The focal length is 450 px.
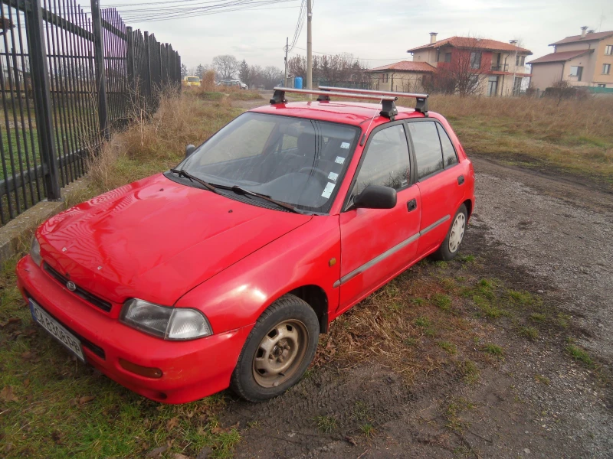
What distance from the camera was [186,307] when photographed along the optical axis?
2.17 m

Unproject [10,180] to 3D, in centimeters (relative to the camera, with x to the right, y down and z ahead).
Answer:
(-302, -50, 455)

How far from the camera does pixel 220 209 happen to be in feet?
9.59

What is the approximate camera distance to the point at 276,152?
3473 millimetres

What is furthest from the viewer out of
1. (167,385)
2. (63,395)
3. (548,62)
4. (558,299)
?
(548,62)

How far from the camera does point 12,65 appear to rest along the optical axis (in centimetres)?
459

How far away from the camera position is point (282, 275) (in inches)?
99.0

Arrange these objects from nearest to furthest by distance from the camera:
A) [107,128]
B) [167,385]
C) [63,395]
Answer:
[167,385], [63,395], [107,128]

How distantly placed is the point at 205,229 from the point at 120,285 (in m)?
0.61

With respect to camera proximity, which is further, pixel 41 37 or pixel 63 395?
pixel 41 37

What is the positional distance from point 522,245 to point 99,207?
15.7 feet

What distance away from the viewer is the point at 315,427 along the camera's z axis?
253cm

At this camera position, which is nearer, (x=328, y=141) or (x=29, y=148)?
(x=328, y=141)

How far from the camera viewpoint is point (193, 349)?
216cm

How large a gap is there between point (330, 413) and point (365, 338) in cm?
86

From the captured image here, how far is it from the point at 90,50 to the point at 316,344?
6.51m

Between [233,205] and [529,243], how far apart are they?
4.21m

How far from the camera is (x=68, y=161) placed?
606cm

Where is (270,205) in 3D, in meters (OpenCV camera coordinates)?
(-0.24, -0.16, 2.99)

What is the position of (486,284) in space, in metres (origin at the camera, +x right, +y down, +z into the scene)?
(1.78, 0.54, 4.41)

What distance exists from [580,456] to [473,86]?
119ft

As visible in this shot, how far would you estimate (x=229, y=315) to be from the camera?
2250mm
